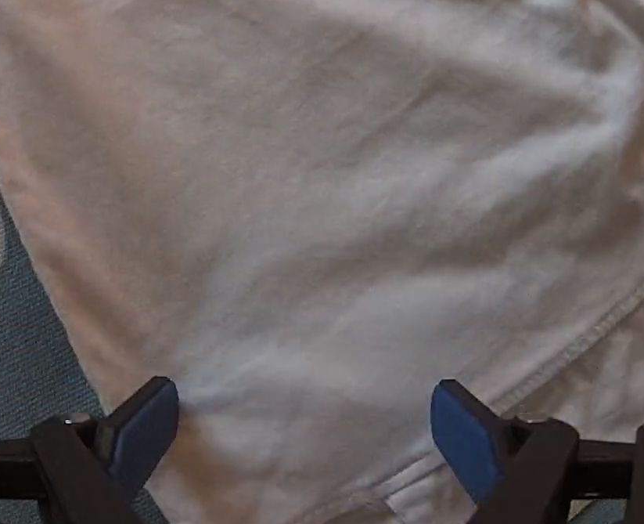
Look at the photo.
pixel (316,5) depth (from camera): 0.183 m
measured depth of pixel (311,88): 0.183 m
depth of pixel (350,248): 0.178 m
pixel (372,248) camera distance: 0.179 m
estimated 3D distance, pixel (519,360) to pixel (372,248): 0.058 m
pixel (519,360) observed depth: 0.174 m
